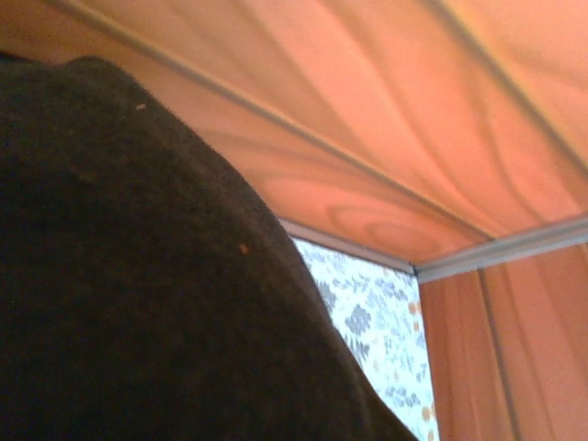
sensor-to-surface at (465, 115) distance (centimeters) = 40.4
the surface at (244, 150) depth (from camera) (centimeters) = 47.7
deeper of the surface at (405, 295) and the surface at (468, 43) = surface at (405, 295)
the surface at (491, 283) distance to camera (centimeters) = 74.3
sensor-to-surface at (509, 88) distance (centimeters) = 36.5
the surface at (61, 46) observed depth (centimeters) = 33.2
